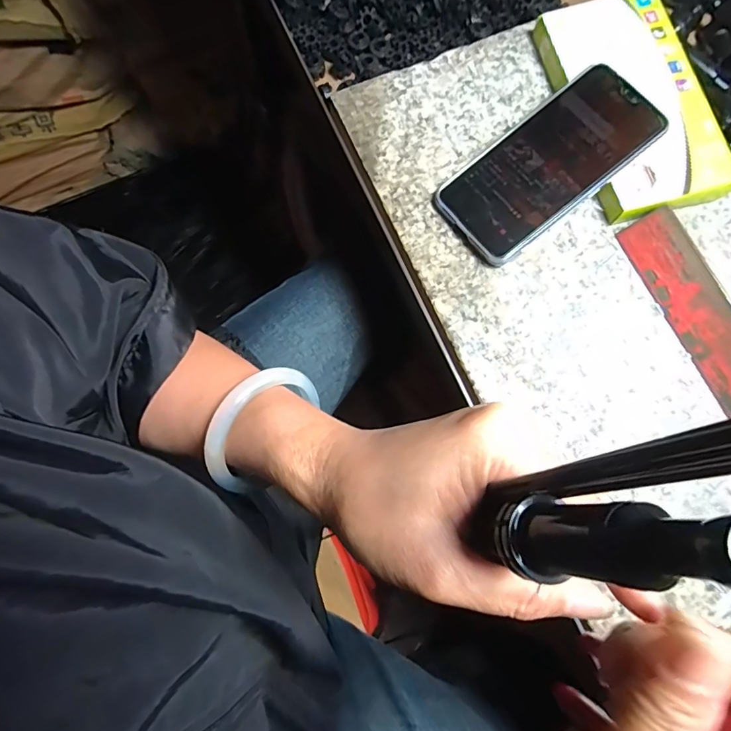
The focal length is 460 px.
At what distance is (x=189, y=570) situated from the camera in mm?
206

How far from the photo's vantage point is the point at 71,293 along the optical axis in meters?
0.238

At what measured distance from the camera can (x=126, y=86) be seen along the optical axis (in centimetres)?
101.6

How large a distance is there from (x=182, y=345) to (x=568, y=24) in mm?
378

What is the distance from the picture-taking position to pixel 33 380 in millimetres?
199

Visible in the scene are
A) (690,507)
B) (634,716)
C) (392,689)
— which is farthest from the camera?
(392,689)

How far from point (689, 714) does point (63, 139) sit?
1375mm

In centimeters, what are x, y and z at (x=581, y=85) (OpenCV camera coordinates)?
(15.9, -20.6, 34.6)

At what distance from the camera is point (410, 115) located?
37.3 centimetres

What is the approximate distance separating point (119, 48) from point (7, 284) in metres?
0.985

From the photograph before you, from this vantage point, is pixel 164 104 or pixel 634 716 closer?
pixel 634 716

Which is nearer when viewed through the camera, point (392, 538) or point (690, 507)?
point (392, 538)

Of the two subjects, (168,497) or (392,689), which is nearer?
(168,497)

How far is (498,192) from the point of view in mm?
342

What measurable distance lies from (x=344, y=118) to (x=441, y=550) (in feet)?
1.119

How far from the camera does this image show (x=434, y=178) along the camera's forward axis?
0.360 meters

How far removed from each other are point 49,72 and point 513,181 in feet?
3.420

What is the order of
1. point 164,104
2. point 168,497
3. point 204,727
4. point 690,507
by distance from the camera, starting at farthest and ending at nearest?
point 164,104
point 690,507
point 204,727
point 168,497

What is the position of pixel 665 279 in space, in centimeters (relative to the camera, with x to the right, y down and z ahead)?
(21.4, -6.1, 33.4)

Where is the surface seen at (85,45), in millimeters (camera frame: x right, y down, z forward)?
(-543, -618, 902)

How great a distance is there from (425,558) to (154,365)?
0.173 meters

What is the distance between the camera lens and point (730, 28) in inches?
15.47

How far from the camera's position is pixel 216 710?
9.74 inches
